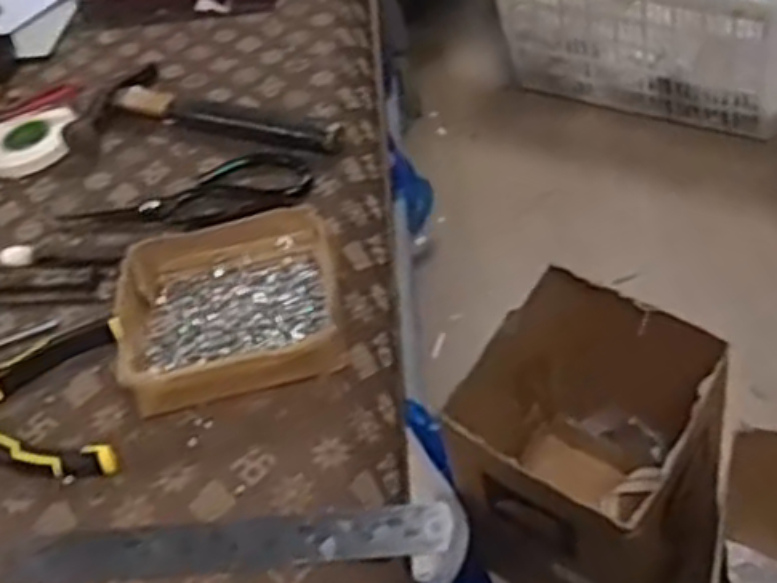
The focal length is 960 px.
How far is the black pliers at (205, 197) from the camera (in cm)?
74.7
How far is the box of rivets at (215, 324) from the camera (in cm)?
65.1
